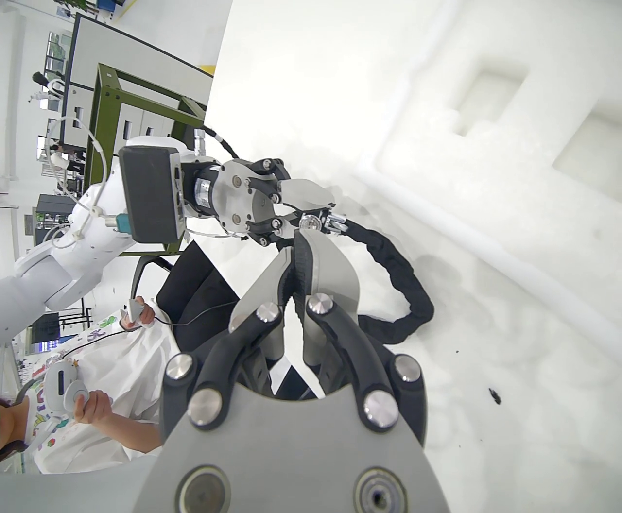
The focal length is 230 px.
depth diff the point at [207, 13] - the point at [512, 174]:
1696 mm.
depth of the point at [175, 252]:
1141 mm.
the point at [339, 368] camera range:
77 mm.
